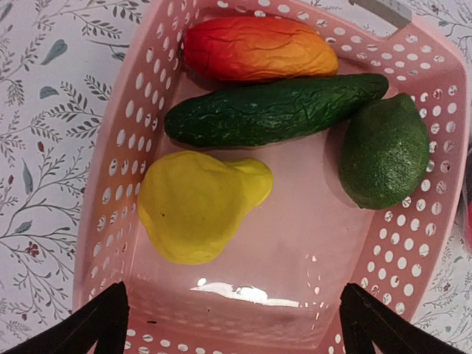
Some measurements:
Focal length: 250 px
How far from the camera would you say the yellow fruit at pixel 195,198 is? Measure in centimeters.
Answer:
12 cm.
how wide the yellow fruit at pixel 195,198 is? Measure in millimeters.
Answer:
57 mm.
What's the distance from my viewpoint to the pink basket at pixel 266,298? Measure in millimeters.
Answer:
193 mm.
